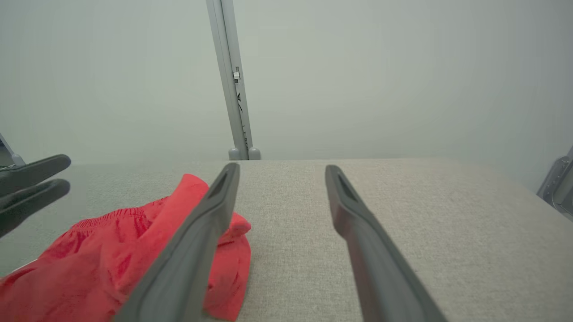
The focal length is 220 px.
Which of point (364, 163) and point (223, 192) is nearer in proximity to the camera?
point (223, 192)

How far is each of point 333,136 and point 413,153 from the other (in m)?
0.260

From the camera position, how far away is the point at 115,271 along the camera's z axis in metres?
0.141

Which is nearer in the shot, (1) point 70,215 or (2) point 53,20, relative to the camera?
(1) point 70,215

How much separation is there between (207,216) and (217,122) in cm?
65.9

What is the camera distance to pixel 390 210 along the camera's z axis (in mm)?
276

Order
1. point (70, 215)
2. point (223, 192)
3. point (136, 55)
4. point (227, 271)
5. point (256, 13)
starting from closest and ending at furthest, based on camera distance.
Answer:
point (223, 192), point (227, 271), point (70, 215), point (256, 13), point (136, 55)

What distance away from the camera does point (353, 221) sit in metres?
0.077

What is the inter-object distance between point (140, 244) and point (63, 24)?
798 mm

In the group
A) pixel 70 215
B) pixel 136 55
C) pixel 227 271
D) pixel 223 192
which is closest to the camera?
pixel 223 192

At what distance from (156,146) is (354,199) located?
0.826 meters

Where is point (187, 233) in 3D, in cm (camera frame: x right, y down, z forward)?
(-3.0, 2.4, 6.7)

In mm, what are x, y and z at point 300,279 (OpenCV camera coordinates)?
(15, 114, 203)

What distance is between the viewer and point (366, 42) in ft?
1.769

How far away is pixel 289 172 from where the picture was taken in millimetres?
376

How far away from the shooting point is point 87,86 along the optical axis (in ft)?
2.188

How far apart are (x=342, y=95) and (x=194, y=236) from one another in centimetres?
61.0

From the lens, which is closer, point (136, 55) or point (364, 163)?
point (364, 163)

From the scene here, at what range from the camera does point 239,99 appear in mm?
652

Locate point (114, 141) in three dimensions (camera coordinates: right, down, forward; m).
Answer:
(-0.605, -0.057, 0.765)

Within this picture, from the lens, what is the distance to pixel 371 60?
1.830ft

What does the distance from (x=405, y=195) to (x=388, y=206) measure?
4.2cm

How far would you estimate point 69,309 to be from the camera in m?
0.159
